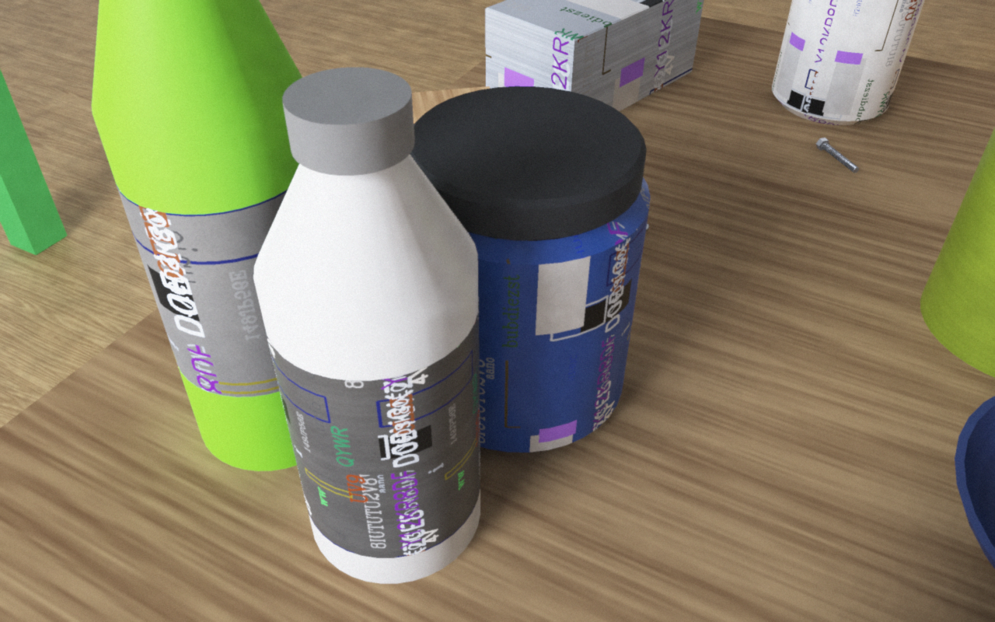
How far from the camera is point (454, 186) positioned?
0.250 meters

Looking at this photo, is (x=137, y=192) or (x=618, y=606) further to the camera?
(x=618, y=606)

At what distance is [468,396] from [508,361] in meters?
0.041

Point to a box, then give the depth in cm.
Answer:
(591,46), 47.8 cm

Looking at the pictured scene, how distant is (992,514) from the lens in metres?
0.285

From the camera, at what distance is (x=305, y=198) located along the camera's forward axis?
0.658 ft

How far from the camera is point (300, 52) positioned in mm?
2339

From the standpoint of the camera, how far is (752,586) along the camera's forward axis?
0.906 feet

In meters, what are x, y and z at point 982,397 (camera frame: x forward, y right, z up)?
(0.343, 0.200, -0.036)

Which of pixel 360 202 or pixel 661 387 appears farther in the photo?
pixel 661 387

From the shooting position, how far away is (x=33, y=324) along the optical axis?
57.35 inches

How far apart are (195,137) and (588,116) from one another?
0.130 metres

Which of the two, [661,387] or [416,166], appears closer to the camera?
[416,166]

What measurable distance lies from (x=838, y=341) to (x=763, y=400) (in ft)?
0.180

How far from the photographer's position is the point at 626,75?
1.703 feet

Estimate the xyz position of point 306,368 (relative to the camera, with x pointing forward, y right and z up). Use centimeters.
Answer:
(21.6, -5.0, -1.5)

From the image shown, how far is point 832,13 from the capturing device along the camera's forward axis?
1.569 ft

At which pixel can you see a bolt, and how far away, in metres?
(836, 154), 0.485 metres

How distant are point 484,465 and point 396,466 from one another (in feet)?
0.268
